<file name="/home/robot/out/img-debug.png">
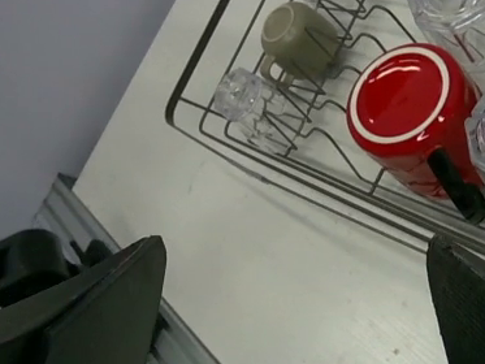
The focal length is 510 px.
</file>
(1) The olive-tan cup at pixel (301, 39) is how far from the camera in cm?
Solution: 46.7 cm
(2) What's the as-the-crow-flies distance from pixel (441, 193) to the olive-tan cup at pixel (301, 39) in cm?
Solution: 19.8 cm
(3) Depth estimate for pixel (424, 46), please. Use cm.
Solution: 31.5 cm
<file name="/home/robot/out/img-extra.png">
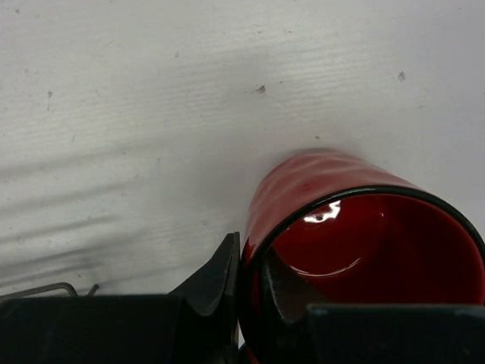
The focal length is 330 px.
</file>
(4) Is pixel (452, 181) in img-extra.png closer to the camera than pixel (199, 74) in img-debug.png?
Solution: yes
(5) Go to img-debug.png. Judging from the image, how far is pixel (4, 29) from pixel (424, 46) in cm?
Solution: 60.6 cm
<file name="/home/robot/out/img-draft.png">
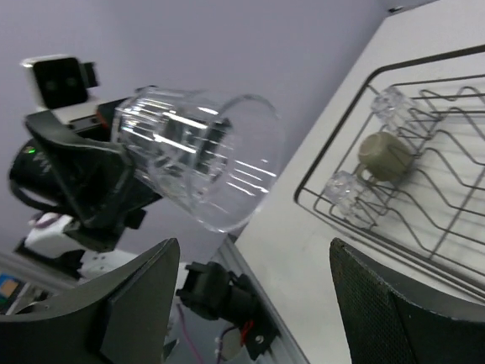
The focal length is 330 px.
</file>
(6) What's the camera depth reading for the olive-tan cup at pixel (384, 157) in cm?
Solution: 46.2 cm
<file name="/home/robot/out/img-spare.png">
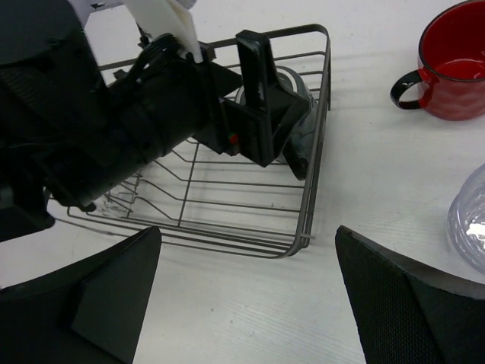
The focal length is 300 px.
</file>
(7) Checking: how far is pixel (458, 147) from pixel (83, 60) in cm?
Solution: 35.6 cm
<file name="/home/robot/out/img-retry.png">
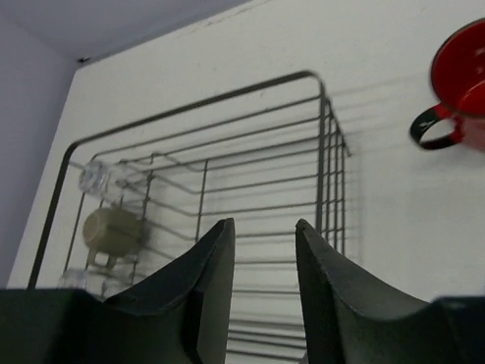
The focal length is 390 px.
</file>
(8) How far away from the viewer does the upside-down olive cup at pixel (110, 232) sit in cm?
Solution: 52.1 cm
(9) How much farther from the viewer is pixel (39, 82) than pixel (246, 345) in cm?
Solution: 47.1 cm
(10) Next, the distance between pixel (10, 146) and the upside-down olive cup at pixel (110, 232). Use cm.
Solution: 47.0 cm
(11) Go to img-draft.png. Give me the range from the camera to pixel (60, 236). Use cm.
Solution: 47.8 cm
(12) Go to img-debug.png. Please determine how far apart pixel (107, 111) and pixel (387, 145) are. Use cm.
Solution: 62.1 cm
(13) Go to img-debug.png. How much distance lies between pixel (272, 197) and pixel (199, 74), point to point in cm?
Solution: 24.3 cm
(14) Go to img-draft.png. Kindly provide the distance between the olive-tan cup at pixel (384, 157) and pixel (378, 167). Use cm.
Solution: 1.8 cm
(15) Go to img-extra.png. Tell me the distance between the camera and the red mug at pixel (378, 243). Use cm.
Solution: 17.8 cm
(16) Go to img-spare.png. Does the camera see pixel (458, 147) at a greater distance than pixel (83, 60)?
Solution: yes
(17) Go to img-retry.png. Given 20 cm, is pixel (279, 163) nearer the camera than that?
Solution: no
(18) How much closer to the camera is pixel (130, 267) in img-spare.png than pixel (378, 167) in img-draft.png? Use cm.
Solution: 36.1 cm
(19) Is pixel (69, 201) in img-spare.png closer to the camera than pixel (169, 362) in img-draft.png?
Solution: yes
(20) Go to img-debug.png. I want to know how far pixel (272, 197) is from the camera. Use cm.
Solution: 52.3 cm
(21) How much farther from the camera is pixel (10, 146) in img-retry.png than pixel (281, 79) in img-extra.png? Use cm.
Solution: 66.4 cm
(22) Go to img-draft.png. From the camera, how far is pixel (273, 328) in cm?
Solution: 54.7 cm
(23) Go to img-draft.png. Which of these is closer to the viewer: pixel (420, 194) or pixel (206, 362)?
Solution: pixel (420, 194)
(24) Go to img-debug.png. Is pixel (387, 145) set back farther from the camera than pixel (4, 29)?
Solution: no
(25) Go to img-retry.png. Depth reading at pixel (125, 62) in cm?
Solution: 78.7 cm
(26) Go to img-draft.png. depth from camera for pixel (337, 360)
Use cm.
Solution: 42.1 cm
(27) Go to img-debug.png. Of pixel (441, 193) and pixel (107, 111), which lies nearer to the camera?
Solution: pixel (441, 193)
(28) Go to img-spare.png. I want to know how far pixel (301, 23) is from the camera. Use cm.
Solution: 46.6 cm
